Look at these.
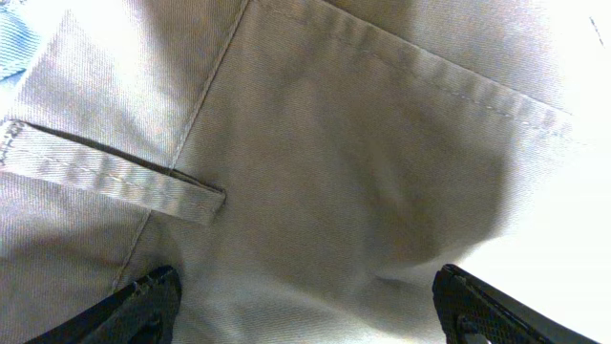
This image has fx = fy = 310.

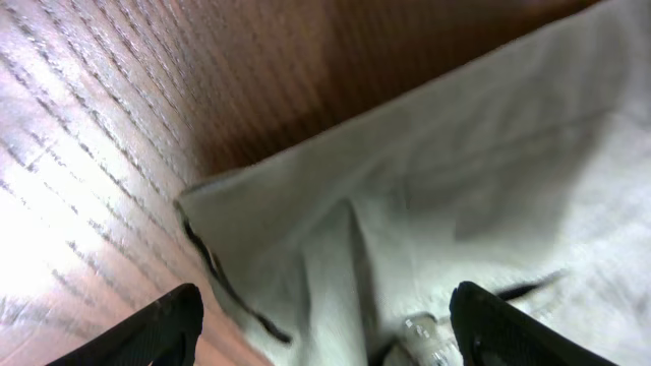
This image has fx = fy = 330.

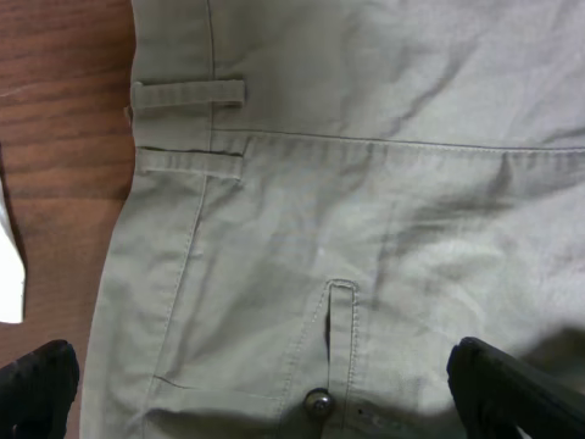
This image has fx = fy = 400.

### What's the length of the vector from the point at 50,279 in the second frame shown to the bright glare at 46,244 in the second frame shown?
around 13 mm

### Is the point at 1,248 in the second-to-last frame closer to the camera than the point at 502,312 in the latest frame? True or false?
true

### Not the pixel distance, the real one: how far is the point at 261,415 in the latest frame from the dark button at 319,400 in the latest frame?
around 32 mm

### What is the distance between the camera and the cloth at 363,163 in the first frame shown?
around 101 mm

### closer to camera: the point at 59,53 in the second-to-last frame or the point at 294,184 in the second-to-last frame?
the point at 59,53 in the second-to-last frame

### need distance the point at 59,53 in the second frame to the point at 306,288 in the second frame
around 98 mm

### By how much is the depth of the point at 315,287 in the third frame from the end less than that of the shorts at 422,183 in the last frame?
109 mm

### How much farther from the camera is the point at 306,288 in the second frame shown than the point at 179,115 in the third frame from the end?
31 mm

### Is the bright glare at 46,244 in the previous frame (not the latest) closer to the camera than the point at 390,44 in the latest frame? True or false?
true

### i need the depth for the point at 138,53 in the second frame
around 79 mm

